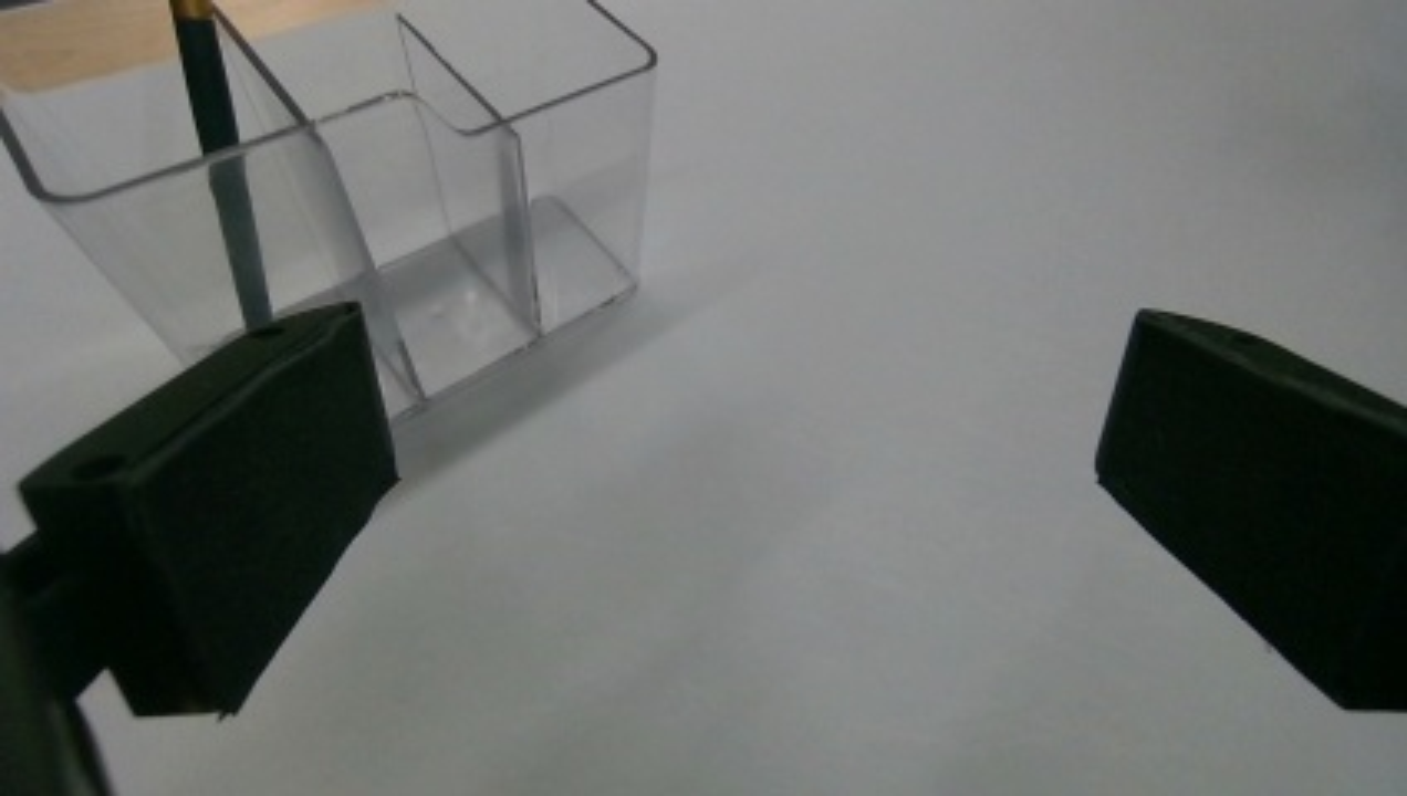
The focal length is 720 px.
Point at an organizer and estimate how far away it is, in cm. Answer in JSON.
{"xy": [436, 157], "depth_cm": 15.4}
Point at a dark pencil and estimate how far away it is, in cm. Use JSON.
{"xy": [207, 58], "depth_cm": 15.4}
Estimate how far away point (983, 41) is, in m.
0.369
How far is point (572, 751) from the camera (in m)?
0.171
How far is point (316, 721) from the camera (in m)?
0.168
